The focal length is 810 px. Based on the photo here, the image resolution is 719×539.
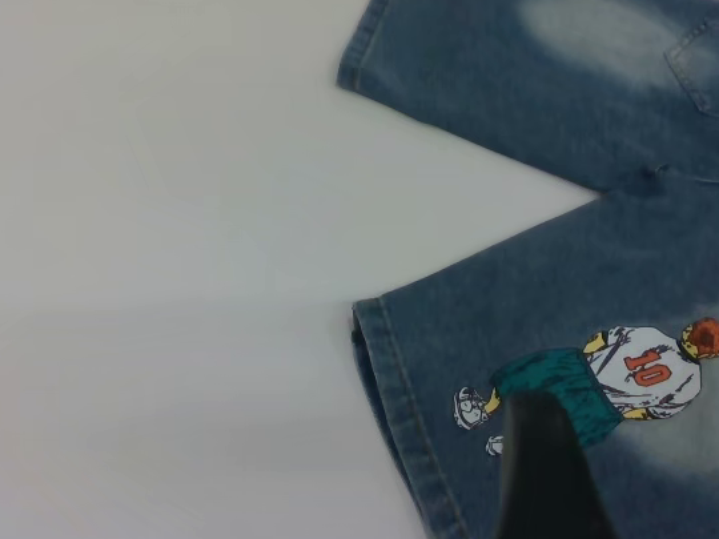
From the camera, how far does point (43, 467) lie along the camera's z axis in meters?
0.430

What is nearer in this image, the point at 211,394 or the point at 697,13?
the point at 211,394

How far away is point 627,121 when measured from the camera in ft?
1.974

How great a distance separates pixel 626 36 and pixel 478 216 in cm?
23.3

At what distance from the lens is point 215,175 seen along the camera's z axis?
552 millimetres

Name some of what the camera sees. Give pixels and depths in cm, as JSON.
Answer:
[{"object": "printed leg", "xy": [641, 379], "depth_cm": 47.4}]

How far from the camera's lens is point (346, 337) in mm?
487

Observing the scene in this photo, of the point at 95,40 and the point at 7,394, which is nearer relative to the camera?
the point at 7,394

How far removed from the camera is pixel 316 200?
54.6 cm

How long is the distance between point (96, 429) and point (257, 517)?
0.100 meters

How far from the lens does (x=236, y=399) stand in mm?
459

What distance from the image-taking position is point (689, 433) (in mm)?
457

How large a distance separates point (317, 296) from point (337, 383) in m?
0.061

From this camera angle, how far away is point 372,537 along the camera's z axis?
0.420 meters

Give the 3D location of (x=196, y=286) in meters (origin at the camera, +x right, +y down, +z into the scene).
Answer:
(-0.099, 0.011, 0.500)

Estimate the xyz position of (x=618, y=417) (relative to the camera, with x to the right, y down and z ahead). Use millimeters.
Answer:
(147, 84, 460)

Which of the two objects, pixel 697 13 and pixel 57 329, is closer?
pixel 57 329

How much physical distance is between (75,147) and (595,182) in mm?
356
